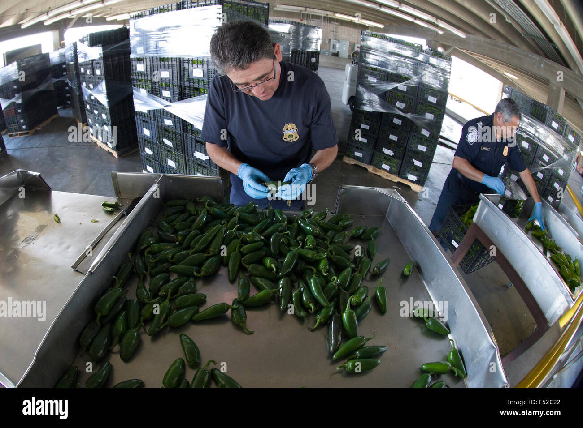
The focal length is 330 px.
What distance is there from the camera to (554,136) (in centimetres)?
390

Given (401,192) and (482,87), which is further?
(482,87)

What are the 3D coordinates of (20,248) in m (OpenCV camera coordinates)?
(-1.74, 0.22, 2.11)

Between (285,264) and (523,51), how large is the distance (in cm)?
849

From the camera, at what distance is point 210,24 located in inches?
138

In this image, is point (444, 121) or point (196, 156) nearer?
point (196, 156)

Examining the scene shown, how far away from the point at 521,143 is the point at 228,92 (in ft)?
12.8

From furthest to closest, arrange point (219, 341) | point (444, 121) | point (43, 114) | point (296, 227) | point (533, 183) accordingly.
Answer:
point (444, 121)
point (43, 114)
point (533, 183)
point (296, 227)
point (219, 341)

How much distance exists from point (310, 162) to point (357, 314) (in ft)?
4.00

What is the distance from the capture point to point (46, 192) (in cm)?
261

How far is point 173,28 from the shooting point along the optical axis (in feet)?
12.6

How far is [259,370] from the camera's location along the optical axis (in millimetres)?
1376

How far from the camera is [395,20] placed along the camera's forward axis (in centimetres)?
1816

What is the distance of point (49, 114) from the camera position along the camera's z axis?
7.70 meters

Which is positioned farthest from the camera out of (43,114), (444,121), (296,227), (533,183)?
(444,121)

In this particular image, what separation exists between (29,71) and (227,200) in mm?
5630

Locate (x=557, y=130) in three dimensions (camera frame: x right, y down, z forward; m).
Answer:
(3.19, -1.00, 3.95)

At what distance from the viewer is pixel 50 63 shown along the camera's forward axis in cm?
772

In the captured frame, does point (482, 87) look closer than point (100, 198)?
No

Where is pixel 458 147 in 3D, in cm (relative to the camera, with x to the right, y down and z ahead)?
(179, -72, 353)

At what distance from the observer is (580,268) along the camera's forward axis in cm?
239

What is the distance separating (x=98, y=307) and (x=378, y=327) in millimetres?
1310

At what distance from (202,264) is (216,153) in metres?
0.94
